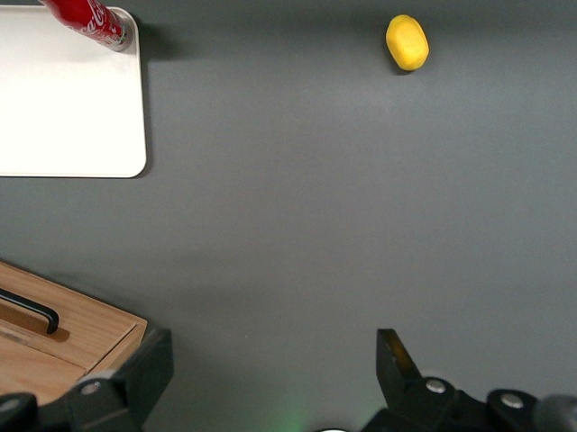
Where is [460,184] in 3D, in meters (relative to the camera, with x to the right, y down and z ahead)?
(0.294, -0.055, 0.607)

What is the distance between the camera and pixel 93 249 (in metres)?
0.631

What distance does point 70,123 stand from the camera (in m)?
0.588

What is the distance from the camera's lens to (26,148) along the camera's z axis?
595mm

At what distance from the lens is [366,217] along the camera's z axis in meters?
0.618

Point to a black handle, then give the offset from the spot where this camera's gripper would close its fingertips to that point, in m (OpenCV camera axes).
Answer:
(52, 316), offset (-0.351, 0.097, 0.362)

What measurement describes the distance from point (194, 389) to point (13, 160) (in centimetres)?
53.5

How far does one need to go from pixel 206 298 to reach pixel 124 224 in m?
0.200

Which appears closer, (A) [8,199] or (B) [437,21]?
(B) [437,21]

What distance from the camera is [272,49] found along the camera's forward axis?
566 mm

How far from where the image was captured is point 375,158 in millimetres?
599

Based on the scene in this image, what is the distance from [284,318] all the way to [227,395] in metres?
0.203

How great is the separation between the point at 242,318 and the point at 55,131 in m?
0.466

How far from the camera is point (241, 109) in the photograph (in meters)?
0.584

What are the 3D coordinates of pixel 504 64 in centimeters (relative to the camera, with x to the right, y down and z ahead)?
(35.0, -25.2, 56.9)

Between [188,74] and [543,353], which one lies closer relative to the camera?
[188,74]

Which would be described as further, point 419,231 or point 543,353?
point 543,353

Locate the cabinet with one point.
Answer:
[63, 337]

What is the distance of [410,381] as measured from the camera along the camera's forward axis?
10.3 cm
